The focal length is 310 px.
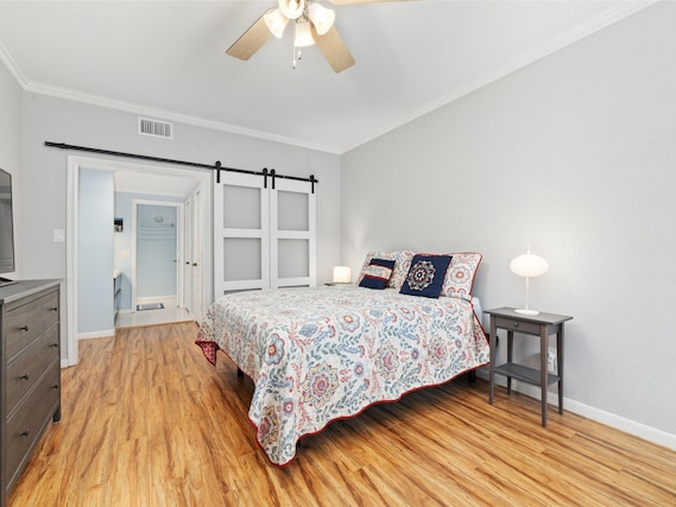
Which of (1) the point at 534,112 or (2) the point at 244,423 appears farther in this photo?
(1) the point at 534,112

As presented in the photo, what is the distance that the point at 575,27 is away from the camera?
7.16 ft

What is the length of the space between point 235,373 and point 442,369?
1778 millimetres

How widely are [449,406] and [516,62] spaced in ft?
8.95

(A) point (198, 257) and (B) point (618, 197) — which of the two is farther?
(A) point (198, 257)

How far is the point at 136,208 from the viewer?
18.8 ft

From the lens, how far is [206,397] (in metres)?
2.29

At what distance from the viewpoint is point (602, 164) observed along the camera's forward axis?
2.13 meters

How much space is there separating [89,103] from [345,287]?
10.4ft

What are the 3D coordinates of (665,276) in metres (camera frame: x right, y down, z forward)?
(1.90, 0.13, 1.88)

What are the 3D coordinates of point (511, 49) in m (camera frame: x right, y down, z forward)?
(1.31, -1.56, 2.40)

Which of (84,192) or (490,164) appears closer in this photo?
(490,164)

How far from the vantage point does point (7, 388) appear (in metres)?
1.18

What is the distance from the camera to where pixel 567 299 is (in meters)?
2.27

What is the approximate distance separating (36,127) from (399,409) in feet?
13.2

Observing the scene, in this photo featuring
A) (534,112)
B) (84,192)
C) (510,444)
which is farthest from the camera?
(84,192)

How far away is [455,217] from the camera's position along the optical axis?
304 centimetres

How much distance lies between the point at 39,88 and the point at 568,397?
16.8 ft

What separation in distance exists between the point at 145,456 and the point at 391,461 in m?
1.32

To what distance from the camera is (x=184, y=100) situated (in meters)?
3.07

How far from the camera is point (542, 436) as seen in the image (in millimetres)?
1914

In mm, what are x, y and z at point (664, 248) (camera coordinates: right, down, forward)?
(1898, -28, 1884)

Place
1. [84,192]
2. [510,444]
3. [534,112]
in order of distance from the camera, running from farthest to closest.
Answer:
[84,192]
[534,112]
[510,444]
